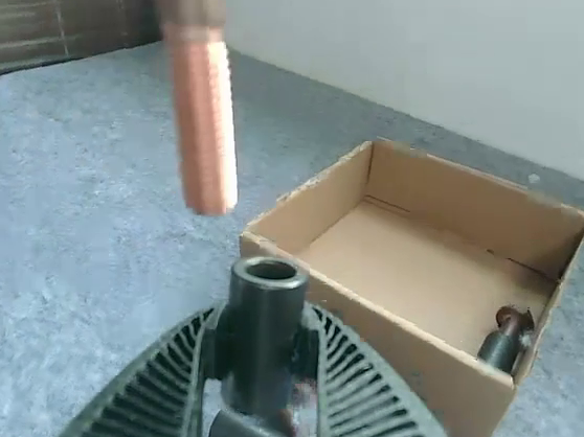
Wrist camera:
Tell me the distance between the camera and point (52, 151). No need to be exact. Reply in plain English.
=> Relative to the camera, point (52, 151) sits at a depth of 443 mm.
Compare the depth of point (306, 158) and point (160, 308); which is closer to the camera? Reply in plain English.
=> When point (306, 158) and point (160, 308) are compared by distance to the camera, the closer is point (160, 308).
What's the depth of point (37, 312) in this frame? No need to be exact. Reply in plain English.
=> The photo places point (37, 312) at a depth of 279 mm.
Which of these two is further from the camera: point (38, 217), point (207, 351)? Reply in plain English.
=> Given point (38, 217) and point (207, 351), the farther one from the lens is point (38, 217).
